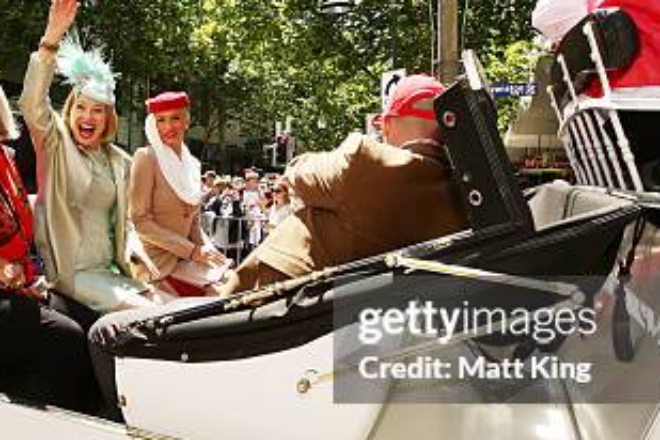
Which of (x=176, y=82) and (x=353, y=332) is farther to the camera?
(x=176, y=82)

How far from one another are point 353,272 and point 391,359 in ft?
0.60

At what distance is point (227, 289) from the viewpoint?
7.19 feet

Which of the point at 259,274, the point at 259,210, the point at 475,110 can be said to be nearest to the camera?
the point at 475,110

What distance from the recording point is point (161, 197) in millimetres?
3791

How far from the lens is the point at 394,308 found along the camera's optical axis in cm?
155

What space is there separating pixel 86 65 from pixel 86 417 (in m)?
1.91

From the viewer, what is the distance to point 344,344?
154cm

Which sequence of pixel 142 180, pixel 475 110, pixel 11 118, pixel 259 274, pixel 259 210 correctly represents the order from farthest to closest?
1. pixel 259 210
2. pixel 142 180
3. pixel 11 118
4. pixel 259 274
5. pixel 475 110

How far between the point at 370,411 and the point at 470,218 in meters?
0.42

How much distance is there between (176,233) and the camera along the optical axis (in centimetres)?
380

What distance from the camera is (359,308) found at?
1.53 metres

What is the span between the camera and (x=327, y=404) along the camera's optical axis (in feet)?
5.07

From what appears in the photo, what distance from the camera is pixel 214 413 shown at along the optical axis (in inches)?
64.5

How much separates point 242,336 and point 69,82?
2.04m

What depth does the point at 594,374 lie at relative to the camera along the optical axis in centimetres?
166

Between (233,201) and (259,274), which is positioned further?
(233,201)

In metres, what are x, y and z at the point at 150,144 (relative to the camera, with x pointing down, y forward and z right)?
(-0.39, 3.84, -0.92)

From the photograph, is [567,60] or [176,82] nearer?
[567,60]

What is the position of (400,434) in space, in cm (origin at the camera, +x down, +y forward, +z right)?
(44, 162, 14)

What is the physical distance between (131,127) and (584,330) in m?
28.9

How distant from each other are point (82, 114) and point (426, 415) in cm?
217

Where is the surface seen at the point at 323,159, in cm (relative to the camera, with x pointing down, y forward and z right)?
(-15, 188, -2)
